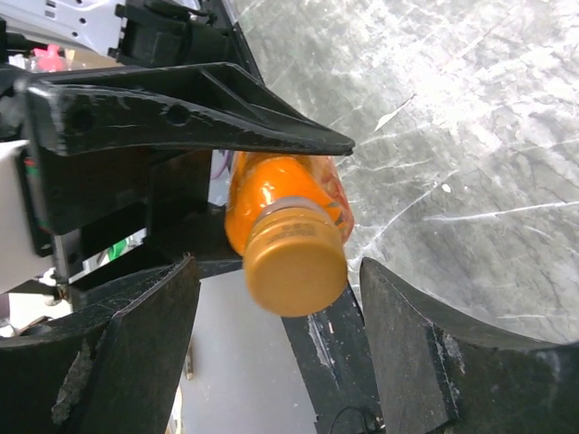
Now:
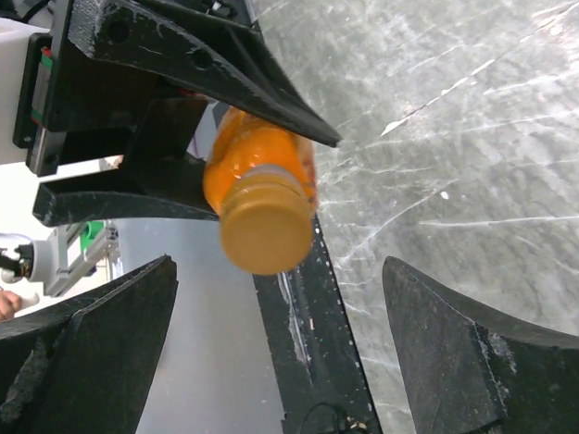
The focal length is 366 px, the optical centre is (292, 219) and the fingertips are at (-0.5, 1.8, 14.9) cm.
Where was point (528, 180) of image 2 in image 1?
[532, 165]
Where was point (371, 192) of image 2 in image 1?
[371, 191]
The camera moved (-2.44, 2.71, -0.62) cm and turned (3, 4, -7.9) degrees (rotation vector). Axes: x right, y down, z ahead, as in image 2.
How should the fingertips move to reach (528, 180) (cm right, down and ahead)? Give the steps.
Same point in image 1: (532, 165)
Lens distortion: small
Without the rotation = (532, 165) rotated by (-3, -4, 7.9) degrees = (500, 216)
Shift in y = 216 - 180 = 36 px
Pixels from centre = 216 - 219 = -3 px
Depth = (focal length * move down - pixels from centre * move ahead) / shift = (366 * 2.71 - (-3) * (-0.62)) / 36 = (991.86 - 1.86) / 36 = 990 / 36 = 27.5 cm
Right of the camera: about 18.0 cm
Down from the camera: about -2.9 cm
From the fingertips = (right, down, depth) - fingertips = (18.0, -2.9, 27.5) - (-0.5, 1.8, 14.9) = (18.5, -4.7, 12.6) cm
Between the fingers? no
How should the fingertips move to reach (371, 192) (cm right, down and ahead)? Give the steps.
Same point in image 1: (371, 191)
Lens distortion: small
Without the rotation = (371, 191) rotated by (-3, -4, 7.9) degrees = (346, 220)
Shift in y = 220 - 192 = 28 px
Pixels from centre = 220 - 219 = 1 px
Depth = (focal length * move down - pixels from centre * move ahead) / shift = (366 * 2.71 - 1 * (-0.62)) / 28 = (991.86 - (-0.62)) / 28 = 992.48 / 28 = 35.4 cm
Right of the camera = (x - centre x) * depth / focal length = (371 - 292) * 35.4 / 366 = 7.6 cm
Down from the camera = (y - centre y) * depth / focal length = (192 - 219) * 35.4 / 366 = -2.6 cm
From the fingertips = (right, down, depth) - fingertips = (7.6, -2.6, 35.4) - (-0.5, 1.8, 14.9) = (8.1, -4.4, 20.5) cm
Between the fingers? no
